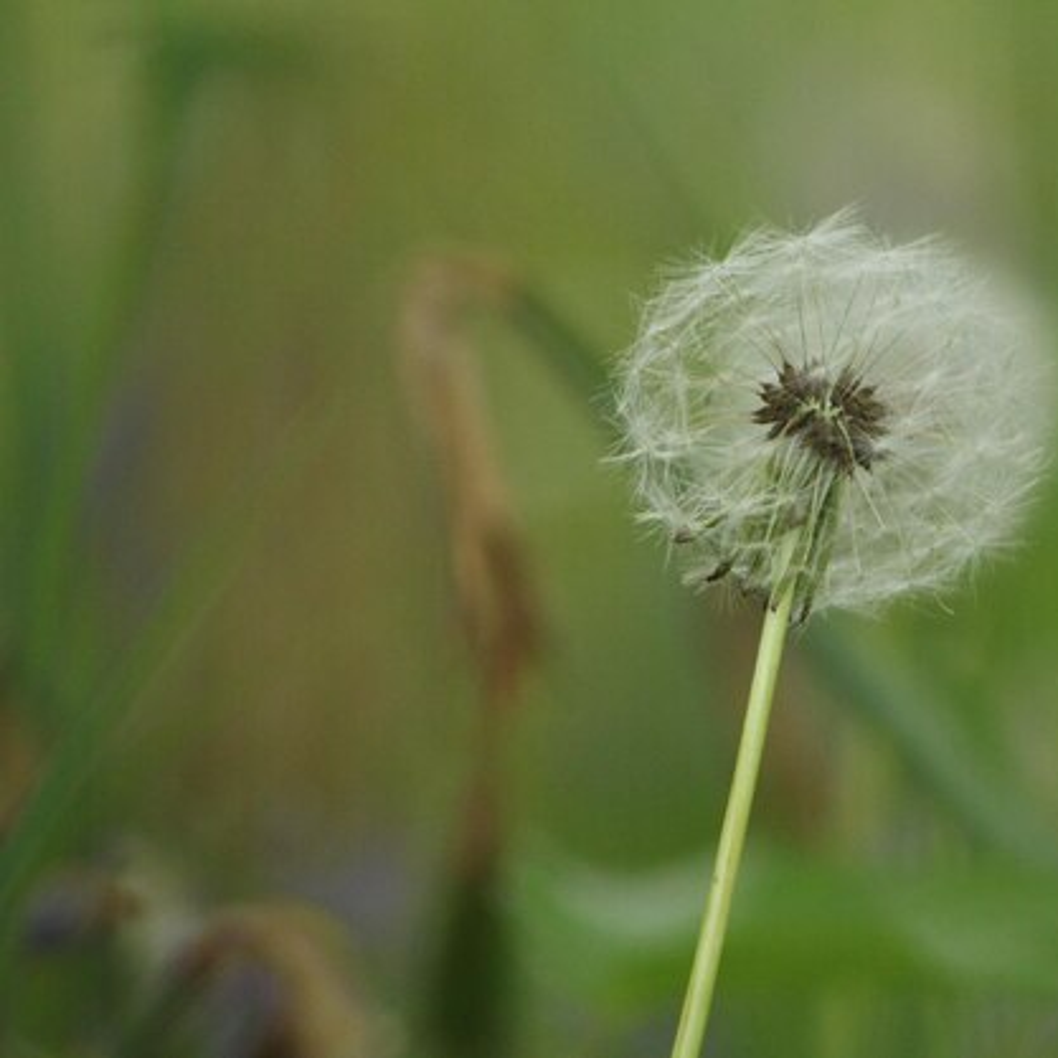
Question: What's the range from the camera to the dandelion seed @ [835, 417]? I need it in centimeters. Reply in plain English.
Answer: From where the picture was taken, the dandelion seed @ [835, 417] is about 39.6 cm away.

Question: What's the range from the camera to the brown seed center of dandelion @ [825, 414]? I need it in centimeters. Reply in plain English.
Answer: From where the picture was taken, the brown seed center of dandelion @ [825, 414] is about 39.5 cm away.

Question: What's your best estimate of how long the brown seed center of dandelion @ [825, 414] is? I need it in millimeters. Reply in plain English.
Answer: The longest side of the brown seed center of dandelion @ [825, 414] is approximately 14 mm.

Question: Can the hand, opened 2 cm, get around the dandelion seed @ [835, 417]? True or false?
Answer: false

